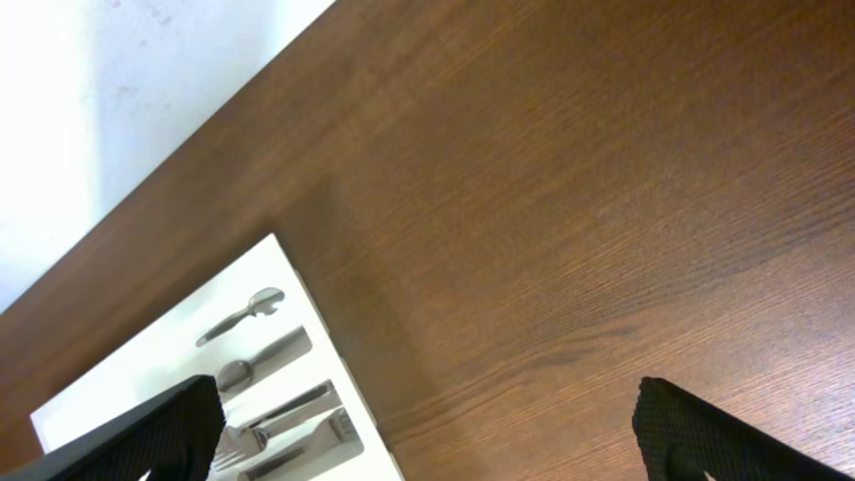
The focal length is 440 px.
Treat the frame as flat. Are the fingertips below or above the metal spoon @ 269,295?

below

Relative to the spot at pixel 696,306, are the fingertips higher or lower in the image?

lower

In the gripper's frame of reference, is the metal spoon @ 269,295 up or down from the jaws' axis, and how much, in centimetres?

down by 17.6

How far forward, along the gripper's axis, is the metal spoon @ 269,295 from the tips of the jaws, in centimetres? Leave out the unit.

32.3

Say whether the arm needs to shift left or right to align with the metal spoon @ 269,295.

left

